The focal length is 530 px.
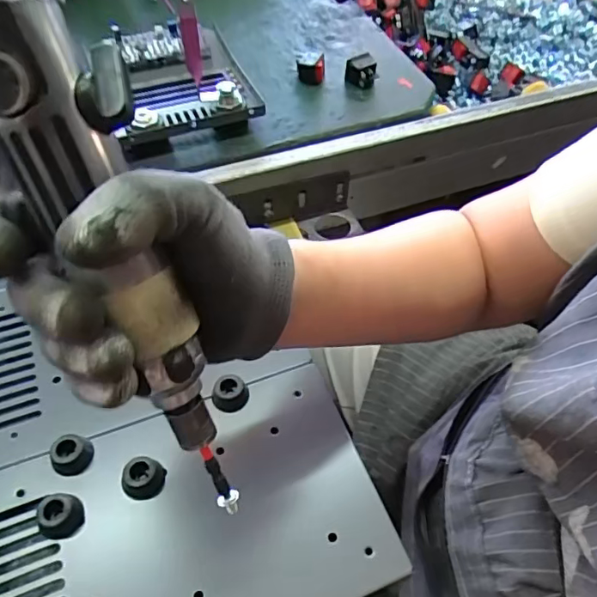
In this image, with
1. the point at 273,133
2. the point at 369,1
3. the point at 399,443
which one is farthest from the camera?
the point at 369,1

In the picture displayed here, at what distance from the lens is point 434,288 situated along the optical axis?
0.323m

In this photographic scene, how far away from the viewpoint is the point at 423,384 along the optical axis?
518mm

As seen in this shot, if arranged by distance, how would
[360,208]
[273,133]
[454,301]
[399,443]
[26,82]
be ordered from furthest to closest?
1. [360,208]
2. [273,133]
3. [399,443]
4. [454,301]
5. [26,82]

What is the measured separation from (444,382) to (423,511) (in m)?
0.143

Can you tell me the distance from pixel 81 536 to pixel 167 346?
17.2cm

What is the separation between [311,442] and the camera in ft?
1.123

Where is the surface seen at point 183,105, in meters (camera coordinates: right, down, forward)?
(-0.116, -0.195, 0.549)

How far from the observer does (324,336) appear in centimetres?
29.1

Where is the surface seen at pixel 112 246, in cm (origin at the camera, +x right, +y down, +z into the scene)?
(-6.0, -1.7, 17.4)

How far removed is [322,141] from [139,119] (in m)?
0.183

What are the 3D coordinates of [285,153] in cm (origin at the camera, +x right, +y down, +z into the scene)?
(-1.2, -14.6, 54.2)

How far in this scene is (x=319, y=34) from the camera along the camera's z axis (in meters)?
0.689

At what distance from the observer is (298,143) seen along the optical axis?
1.822ft

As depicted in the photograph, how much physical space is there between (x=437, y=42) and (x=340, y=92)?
289 mm

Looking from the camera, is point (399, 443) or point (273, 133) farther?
point (273, 133)

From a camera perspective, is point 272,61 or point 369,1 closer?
point 272,61

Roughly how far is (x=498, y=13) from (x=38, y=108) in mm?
907

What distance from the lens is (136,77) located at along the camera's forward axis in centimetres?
59.7

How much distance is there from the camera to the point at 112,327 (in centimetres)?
19.8

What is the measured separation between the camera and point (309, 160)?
0.549 meters

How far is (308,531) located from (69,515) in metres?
0.139

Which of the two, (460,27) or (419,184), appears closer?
(419,184)
